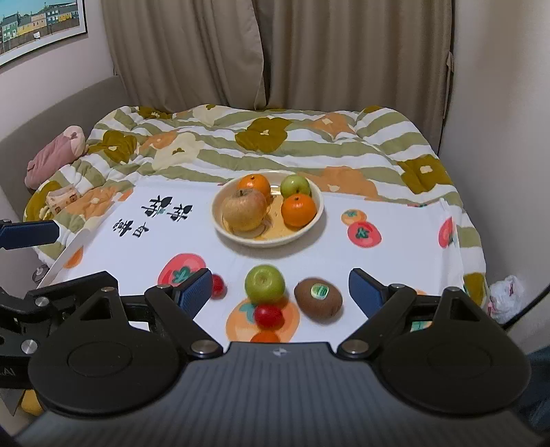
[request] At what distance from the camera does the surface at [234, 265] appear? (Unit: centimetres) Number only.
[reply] 38.3
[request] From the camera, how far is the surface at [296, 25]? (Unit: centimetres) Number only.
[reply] 110.4
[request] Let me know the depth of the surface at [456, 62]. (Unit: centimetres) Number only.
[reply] 91.6
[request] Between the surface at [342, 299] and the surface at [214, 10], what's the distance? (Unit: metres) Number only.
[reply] 1.486
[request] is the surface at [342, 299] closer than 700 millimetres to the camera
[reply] Yep.
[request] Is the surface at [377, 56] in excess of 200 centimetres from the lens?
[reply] Nope.
